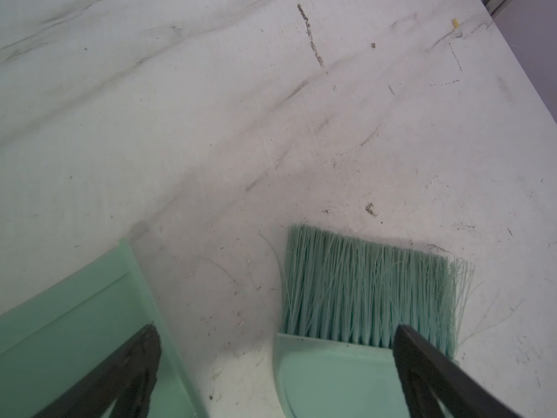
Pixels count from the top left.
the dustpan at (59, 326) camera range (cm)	12
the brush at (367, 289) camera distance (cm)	16
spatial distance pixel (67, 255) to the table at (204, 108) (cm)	12
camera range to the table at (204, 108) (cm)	17
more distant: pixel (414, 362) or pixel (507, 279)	pixel (507, 279)
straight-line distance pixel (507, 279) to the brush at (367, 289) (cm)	13
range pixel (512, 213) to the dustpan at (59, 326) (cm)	34
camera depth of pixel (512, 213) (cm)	21
